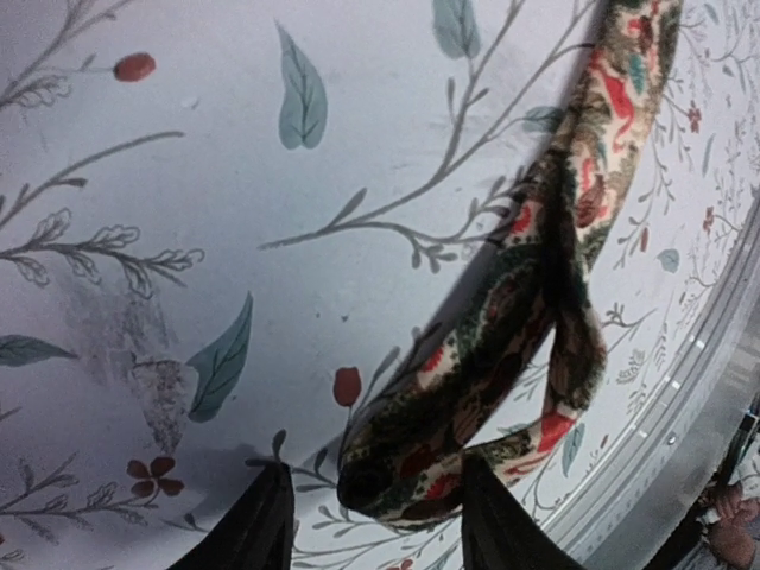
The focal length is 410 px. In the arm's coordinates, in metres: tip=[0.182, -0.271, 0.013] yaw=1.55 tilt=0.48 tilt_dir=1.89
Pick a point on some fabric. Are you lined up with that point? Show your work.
Fabric: pixel (401, 460)
Where the gripper would land: (369, 473)
Error right in the picture: about 0.009 m
Error up in the picture: about 0.002 m
Picture right, in the arm's axes = (cos(yaw), sin(yaw)) = (cos(1.55), sin(1.55)) = (0.021, 1.000)
Picture up, in the arm's axes = (-sin(yaw), cos(yaw)) = (-1.000, 0.021)
Move = error right * picture right + error up * picture up = 0.009 * (0.021, 1.000) + 0.002 * (-1.000, 0.021) = (-0.002, 0.009) m
New position = tip + move = (0.182, -0.271) + (-0.002, 0.009) = (0.180, -0.262) m
Length of the move = sqrt((-0.002)^2 + 0.009^2) = 0.009 m
Lined up (within 0.02 m)? 0.009 < 0.02, so yes
